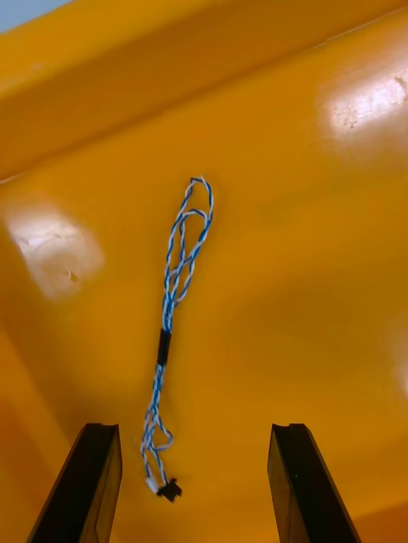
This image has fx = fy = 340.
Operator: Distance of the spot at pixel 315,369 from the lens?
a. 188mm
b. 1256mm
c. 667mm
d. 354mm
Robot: a
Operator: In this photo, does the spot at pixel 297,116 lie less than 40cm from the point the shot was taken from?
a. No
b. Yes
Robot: b
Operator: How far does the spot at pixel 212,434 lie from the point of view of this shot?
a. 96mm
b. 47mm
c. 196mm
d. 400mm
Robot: c
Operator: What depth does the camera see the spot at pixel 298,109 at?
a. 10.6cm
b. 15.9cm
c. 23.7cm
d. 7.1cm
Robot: b
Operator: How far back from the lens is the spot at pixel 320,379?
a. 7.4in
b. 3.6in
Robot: a
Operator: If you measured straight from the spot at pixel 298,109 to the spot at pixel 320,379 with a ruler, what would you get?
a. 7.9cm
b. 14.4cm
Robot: b
